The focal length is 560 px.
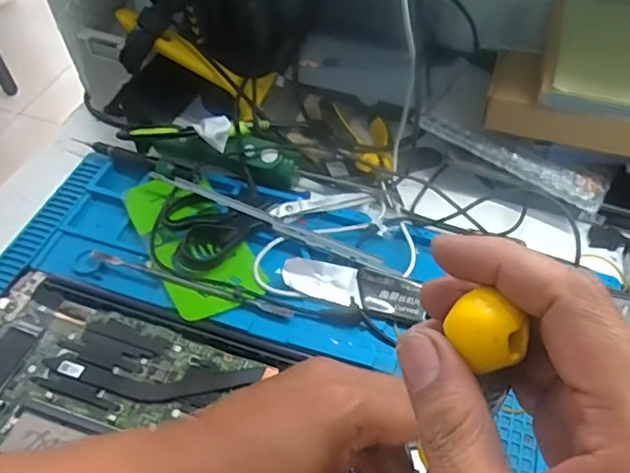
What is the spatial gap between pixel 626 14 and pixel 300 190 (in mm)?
312

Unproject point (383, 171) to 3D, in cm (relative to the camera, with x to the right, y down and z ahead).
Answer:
(6.1, -5.7, 48.6)

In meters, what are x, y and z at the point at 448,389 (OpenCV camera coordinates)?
(0.041, 0.046, 0.167)

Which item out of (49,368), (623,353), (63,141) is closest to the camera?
(623,353)

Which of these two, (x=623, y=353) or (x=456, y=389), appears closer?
(x=623, y=353)

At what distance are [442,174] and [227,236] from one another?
0.660 feet

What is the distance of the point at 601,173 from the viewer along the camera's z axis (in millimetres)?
455

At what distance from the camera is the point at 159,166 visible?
491 mm

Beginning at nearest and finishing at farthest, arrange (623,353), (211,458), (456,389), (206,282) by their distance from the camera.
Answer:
1. (623,353)
2. (456,389)
3. (211,458)
4. (206,282)

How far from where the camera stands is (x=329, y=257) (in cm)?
45.1

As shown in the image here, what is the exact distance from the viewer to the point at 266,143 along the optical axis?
19.00 inches

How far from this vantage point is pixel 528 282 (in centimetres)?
16.0

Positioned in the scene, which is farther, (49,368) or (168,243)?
(168,243)

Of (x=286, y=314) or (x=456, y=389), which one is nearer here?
(x=456, y=389)

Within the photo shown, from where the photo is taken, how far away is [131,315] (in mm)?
414

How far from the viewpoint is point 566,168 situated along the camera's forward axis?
1.505ft

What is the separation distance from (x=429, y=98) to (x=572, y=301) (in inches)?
14.69

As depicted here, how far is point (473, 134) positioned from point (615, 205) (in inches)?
5.20

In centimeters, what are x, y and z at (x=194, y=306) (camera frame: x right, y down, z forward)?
(-8.8, 5.2, 41.6)

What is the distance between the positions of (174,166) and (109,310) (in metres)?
0.143

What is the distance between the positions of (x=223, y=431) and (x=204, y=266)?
196 mm

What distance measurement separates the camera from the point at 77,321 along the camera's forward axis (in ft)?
1.348

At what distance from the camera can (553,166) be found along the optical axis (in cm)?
45.9
